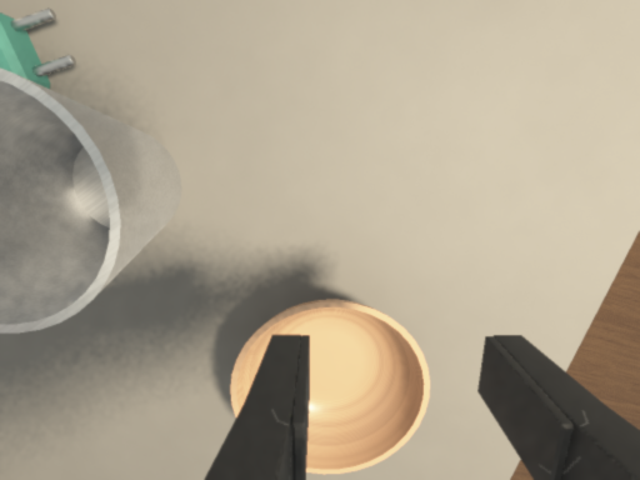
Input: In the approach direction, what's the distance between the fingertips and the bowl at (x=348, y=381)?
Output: 9.6 cm from the fingertips.
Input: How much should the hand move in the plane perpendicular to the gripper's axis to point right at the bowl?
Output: Shift it 0.4 cm to the left and 7.8 cm down.
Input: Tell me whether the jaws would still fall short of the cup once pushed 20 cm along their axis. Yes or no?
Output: no
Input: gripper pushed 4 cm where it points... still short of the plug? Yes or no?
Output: yes
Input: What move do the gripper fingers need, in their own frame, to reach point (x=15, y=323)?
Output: Head 11.5 cm to the left, 0.2 cm up and 1.7 cm forward.
